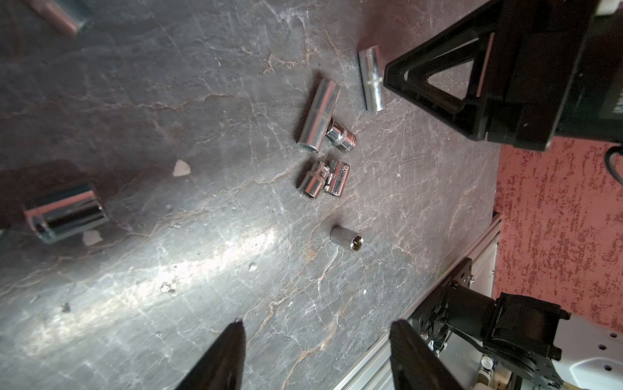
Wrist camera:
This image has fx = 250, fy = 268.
The depth of the surface at (187, 100) is thirteen centimetres.
The depth of the surface at (119, 106) is twelve centimetres.
The depth of the surface at (340, 357) is twenty-six centimetres.
The depth of the surface at (71, 49) is ten centimetres.
The depth of the surface at (173, 79) is thirteen centimetres.
The depth of the surface at (577, 96) is eleven centimetres.
Seen from the camera, the surface at (289, 282) lies at a depth of twenty centimetres.
